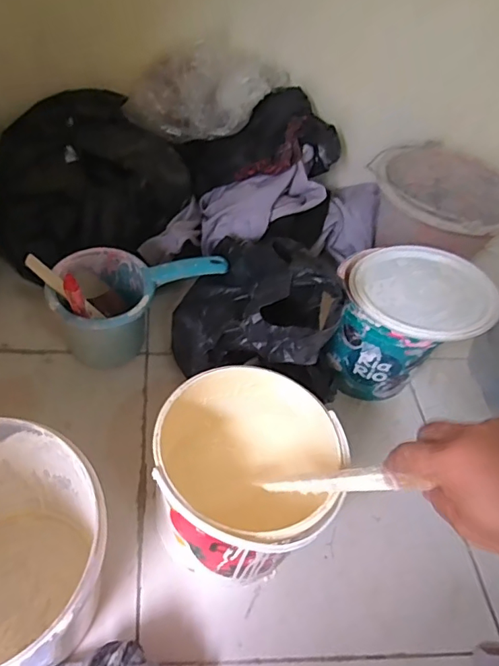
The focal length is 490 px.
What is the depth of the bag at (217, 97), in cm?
77.4
